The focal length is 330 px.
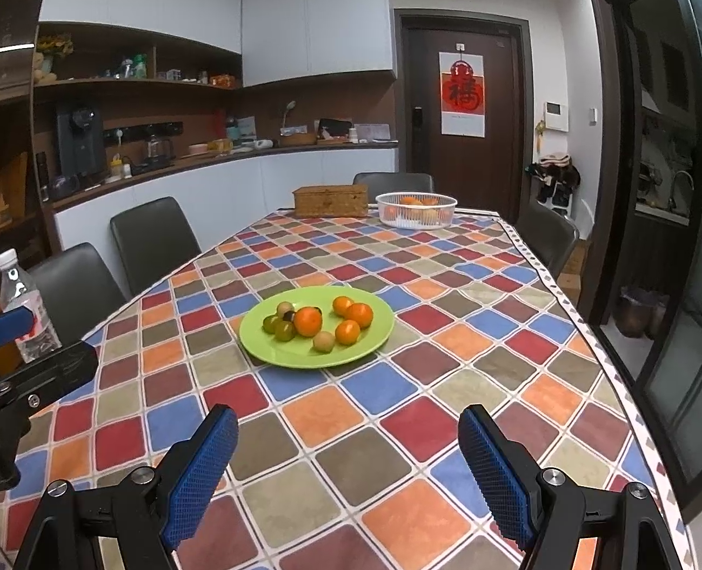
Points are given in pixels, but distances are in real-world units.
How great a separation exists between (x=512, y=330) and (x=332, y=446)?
32.4 cm

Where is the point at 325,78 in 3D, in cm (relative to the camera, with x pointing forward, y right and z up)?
(192.3, -16.8, 139.0)

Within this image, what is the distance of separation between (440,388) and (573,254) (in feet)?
6.330

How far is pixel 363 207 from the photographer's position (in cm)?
111.3

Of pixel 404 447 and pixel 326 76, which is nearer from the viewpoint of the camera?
pixel 404 447

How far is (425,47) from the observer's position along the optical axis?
2.004m

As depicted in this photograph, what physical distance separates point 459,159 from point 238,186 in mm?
1594

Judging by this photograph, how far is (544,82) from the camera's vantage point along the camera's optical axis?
5.765ft

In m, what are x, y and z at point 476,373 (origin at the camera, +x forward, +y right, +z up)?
(0.378, 0.155, -0.106)

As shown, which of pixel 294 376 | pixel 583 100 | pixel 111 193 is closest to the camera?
pixel 294 376

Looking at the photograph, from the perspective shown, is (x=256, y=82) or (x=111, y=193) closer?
(x=111, y=193)

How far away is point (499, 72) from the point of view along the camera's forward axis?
195.7 centimetres

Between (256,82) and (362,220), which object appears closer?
(362,220)

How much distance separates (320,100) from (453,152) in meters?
1.048

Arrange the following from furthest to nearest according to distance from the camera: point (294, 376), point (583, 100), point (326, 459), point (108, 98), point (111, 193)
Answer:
point (583, 100), point (108, 98), point (111, 193), point (294, 376), point (326, 459)

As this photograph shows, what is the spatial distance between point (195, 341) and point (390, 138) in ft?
6.852

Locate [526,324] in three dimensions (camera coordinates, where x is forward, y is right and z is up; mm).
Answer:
(475, 279, -58)

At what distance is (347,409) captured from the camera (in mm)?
335

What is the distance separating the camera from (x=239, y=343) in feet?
1.488

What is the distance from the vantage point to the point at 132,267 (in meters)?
1.014

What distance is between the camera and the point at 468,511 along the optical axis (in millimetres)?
214

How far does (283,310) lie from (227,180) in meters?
1.523

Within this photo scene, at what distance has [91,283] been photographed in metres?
0.788
